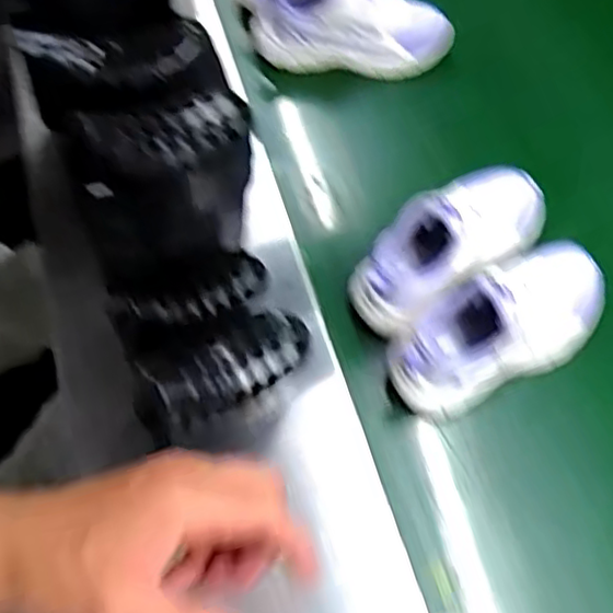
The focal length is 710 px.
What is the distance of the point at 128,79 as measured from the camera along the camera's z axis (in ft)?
1.817

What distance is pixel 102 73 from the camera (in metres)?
0.548

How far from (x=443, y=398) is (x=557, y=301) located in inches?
5.65

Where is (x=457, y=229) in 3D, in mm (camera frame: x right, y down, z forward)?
(139, -72, 638)

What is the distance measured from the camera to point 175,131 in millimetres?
521

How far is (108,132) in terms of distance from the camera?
0.489m

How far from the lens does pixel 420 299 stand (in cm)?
66.8

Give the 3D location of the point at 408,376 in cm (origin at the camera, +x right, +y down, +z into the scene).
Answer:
(9.6, 5.9, 66.4)

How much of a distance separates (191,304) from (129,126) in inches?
6.40

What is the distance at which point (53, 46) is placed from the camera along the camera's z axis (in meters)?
0.542

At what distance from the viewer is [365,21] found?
81.4 centimetres

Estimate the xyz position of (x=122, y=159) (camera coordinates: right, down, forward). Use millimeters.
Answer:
(-128, -106, 504)

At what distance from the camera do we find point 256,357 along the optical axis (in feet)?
1.752

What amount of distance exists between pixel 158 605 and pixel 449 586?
0.343m

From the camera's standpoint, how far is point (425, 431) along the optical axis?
2.321 feet
